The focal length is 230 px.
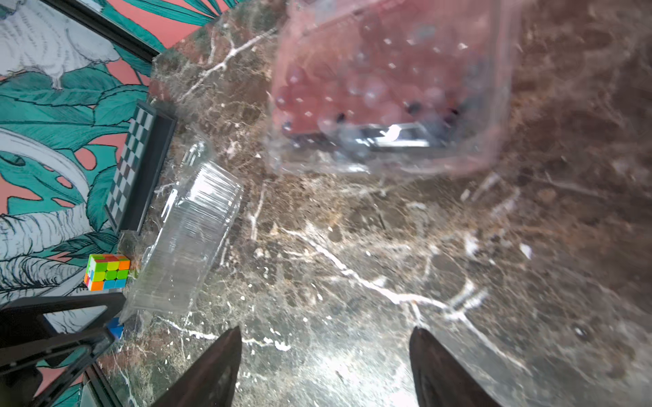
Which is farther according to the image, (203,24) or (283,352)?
(203,24)

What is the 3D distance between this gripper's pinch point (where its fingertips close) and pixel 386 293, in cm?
11.6

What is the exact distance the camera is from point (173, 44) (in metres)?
0.568

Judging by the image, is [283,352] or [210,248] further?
[210,248]

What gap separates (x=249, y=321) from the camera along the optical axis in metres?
0.279

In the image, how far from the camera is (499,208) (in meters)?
0.162

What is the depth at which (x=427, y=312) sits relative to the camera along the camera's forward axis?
17.8cm

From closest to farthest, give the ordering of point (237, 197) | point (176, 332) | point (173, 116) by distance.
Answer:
point (237, 197) → point (176, 332) → point (173, 116)

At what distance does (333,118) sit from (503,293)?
15.9cm

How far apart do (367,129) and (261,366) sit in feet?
0.861

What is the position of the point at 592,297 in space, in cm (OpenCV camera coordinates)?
(15.8, 4.8, 13.3)

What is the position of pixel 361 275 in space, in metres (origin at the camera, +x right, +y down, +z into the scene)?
(0.036, 0.057, 0.211)

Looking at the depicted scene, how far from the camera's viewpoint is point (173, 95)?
48.8cm

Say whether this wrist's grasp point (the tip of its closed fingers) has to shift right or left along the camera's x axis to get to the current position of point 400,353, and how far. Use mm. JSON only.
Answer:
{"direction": "right", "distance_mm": 62}

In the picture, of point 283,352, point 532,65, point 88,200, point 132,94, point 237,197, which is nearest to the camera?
point 532,65

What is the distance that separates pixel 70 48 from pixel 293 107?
0.679 meters

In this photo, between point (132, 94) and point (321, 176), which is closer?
point (321, 176)

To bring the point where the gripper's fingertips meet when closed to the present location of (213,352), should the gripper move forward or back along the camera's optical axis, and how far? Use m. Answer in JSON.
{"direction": "back", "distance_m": 0.018}

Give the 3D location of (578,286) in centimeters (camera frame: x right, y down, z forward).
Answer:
(15.4, 4.3, 13.7)

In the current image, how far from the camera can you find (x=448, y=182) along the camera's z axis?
0.182 meters

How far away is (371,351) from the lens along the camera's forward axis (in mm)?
197

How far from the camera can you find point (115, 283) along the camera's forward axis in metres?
0.480

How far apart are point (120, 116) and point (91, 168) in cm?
14.0

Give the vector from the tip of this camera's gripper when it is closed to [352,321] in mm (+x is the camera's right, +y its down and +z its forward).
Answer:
(27, 45, 114)

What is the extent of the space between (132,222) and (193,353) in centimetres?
30.3

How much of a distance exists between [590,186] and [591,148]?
0.075ft

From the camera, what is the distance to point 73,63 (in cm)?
50.8
